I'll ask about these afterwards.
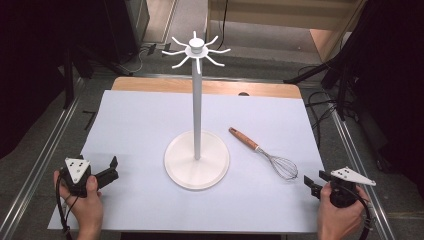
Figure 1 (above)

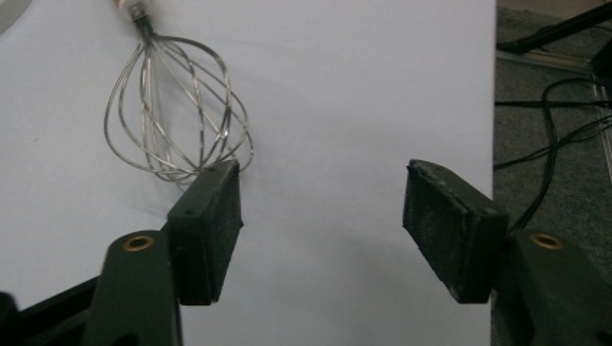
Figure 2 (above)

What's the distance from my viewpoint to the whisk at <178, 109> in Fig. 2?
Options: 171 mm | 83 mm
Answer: 171 mm
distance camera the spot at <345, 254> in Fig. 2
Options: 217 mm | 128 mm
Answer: 128 mm
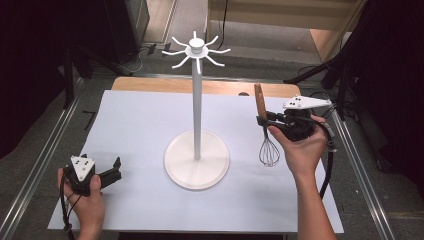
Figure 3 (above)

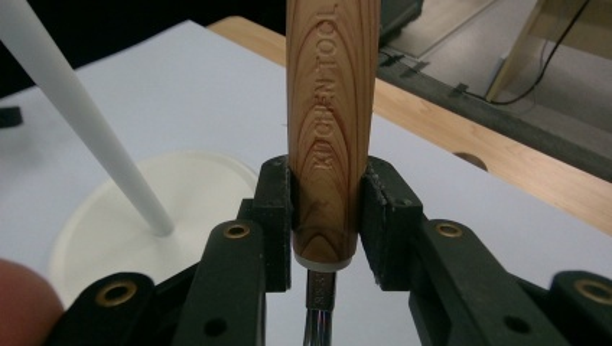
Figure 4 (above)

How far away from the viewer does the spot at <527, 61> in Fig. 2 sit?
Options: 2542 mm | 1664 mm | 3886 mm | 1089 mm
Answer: 1089 mm
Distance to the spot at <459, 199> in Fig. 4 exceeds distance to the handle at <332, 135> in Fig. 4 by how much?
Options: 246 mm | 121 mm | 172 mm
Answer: 246 mm
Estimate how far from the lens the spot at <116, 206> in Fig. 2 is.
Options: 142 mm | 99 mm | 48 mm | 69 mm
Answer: 142 mm
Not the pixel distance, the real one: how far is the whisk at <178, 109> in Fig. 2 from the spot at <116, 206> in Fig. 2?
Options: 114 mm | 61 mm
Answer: 61 mm
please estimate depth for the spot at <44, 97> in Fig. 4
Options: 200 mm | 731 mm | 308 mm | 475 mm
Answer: 475 mm
